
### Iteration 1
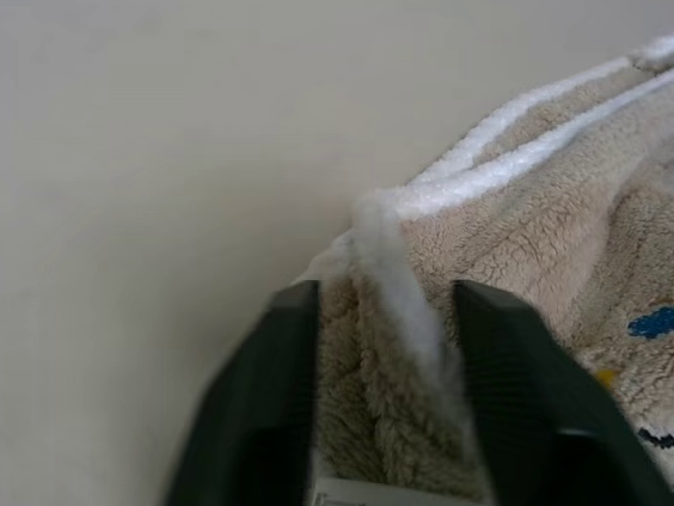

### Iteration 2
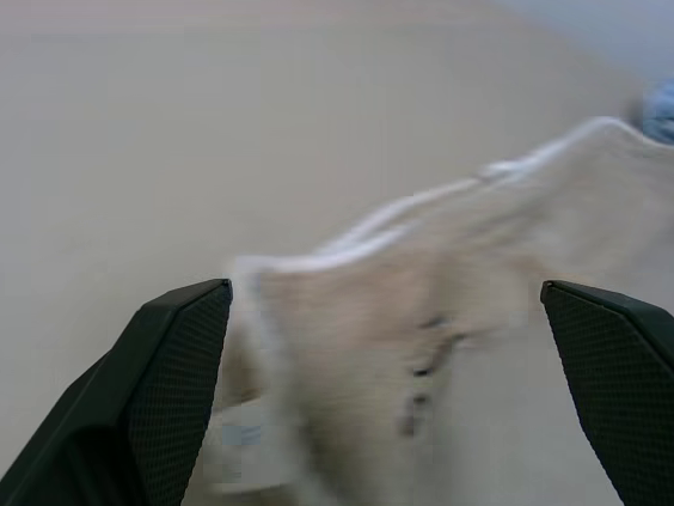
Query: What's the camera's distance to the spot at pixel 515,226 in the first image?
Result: Depth: 114 millimetres.
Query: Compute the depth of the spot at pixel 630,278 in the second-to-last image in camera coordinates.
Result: About 114 millimetres.
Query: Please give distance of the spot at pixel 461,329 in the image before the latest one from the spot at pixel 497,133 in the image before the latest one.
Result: Roughly 78 millimetres in a straight line.
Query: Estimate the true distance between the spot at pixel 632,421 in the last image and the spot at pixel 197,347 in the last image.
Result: 72 millimetres or so.
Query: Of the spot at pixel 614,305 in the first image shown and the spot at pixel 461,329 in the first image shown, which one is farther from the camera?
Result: Farther: the spot at pixel 614,305 in the first image shown
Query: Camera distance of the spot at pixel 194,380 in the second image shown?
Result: Depth: 80 millimetres.
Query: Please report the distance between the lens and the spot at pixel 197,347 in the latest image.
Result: Looks like 82 millimetres.
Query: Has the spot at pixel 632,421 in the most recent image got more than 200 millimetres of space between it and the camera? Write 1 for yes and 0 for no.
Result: 0
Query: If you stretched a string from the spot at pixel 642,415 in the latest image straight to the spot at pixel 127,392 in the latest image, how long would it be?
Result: About 74 millimetres.
